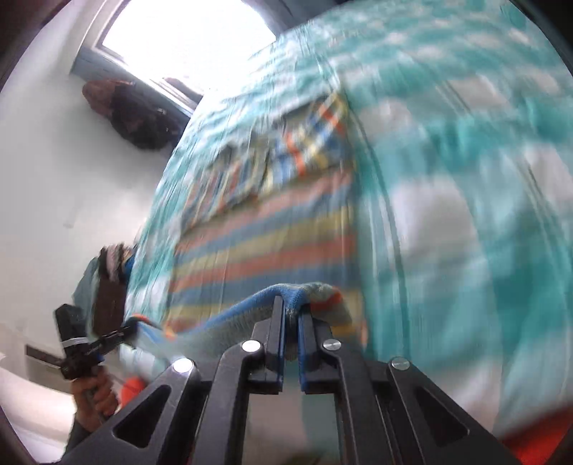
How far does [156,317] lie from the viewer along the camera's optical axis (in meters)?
0.371

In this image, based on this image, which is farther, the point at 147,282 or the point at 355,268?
the point at 147,282

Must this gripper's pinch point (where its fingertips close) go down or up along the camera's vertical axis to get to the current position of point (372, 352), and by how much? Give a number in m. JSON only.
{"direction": "down", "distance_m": 0.045}

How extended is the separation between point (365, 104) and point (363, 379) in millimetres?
347

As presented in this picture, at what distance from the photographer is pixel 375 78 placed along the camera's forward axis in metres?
0.283

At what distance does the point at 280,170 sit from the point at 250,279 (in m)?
0.166

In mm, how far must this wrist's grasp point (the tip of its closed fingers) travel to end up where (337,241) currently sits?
95

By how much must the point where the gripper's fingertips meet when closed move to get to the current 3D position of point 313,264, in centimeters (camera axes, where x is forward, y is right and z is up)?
(7.9, 2.2, 1.8)

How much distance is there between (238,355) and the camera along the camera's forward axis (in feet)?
0.235

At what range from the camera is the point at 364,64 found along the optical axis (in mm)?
324

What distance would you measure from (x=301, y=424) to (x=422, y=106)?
38.8cm

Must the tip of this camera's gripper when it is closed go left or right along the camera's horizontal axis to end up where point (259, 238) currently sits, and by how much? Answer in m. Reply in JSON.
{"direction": "left", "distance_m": 0.037}

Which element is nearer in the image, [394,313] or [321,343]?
[321,343]

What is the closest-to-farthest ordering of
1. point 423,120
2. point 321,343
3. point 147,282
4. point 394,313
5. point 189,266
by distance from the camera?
point 321,343, point 394,313, point 423,120, point 189,266, point 147,282

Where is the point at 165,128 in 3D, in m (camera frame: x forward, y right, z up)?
(1.945, -1.381, 1.305)

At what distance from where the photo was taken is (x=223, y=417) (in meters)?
0.044

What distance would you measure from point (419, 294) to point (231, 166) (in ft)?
1.336

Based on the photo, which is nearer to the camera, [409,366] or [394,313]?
[409,366]

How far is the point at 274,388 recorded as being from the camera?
0.066m

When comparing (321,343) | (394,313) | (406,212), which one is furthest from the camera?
(406,212)

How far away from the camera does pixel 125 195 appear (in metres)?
1.751

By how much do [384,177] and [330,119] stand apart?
161mm

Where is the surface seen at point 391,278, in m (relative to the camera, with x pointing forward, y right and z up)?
(0.161, 0.081, -0.027)

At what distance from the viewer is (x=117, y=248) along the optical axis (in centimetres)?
136.2

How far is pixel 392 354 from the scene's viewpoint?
0.134m

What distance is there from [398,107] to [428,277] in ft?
0.778

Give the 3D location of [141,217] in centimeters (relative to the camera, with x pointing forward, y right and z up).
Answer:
(187.9, -148.8, 28.4)
